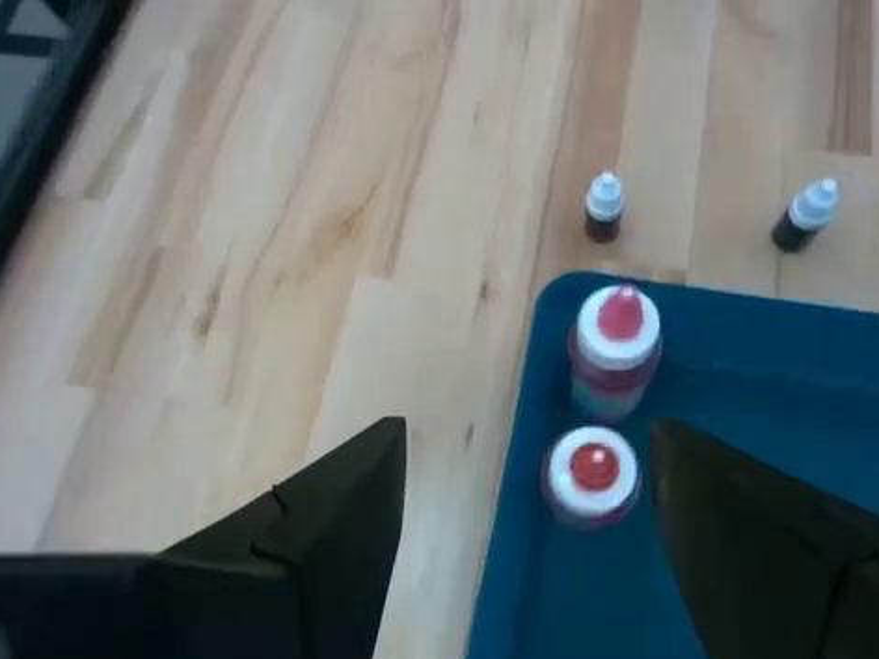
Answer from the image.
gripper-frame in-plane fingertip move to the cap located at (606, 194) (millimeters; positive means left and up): [-51, 23]
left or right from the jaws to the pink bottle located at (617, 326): right
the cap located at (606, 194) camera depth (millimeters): 288
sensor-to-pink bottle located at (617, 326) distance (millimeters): 200
